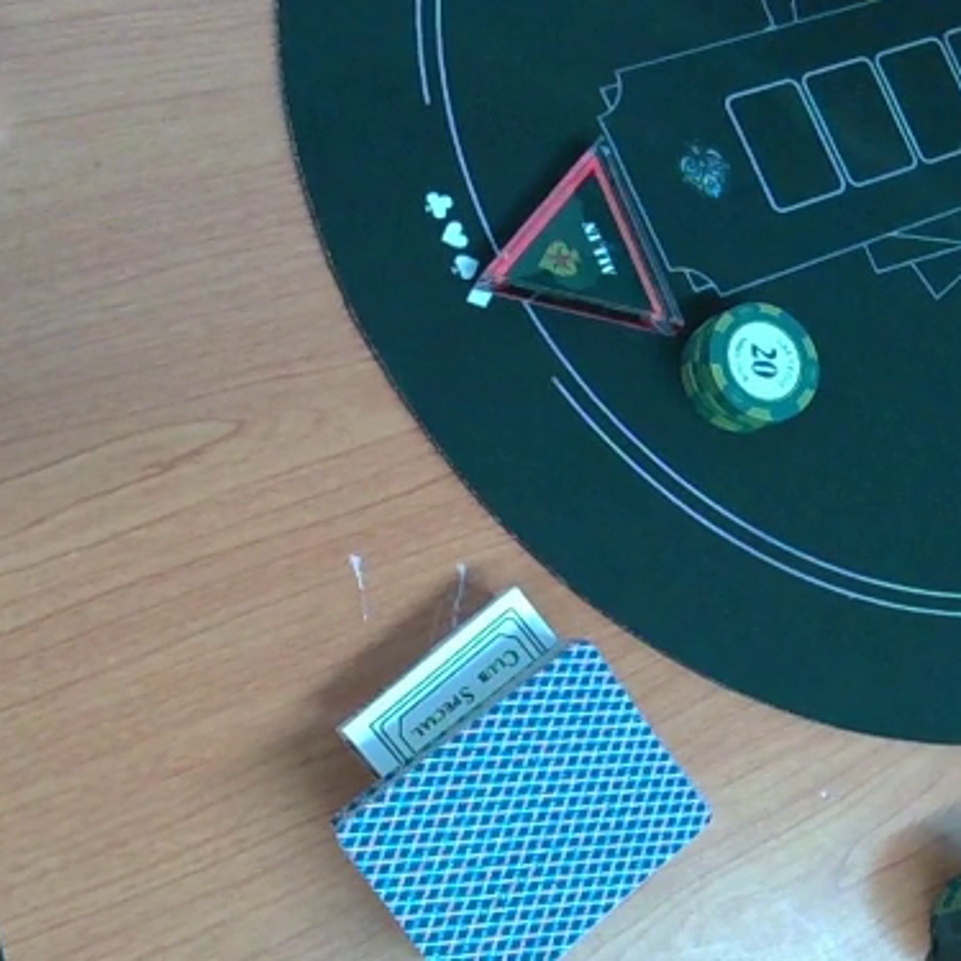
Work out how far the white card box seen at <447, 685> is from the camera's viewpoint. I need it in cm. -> 28.0 centimetres
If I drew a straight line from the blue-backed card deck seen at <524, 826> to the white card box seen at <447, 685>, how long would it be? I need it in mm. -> 45 millimetres
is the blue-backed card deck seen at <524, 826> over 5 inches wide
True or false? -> False
